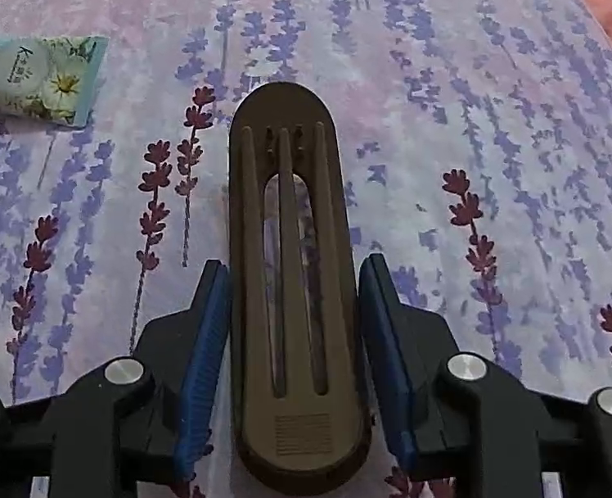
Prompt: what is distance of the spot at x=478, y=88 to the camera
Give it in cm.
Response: ~17 cm.

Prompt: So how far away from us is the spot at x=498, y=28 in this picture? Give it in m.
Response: ~0.18 m.

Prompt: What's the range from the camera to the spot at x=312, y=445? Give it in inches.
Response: ~4 in.

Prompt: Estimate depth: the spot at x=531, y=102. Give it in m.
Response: ~0.16 m.

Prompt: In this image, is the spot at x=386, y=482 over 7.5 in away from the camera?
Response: No.

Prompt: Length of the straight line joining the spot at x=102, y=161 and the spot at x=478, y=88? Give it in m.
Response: ~0.13 m.

